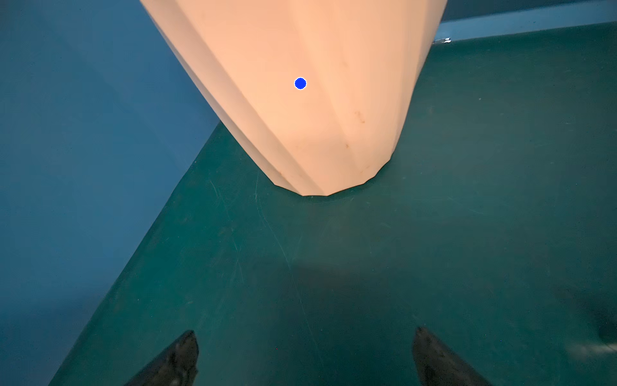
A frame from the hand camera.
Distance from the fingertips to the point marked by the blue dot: 10.3 cm.
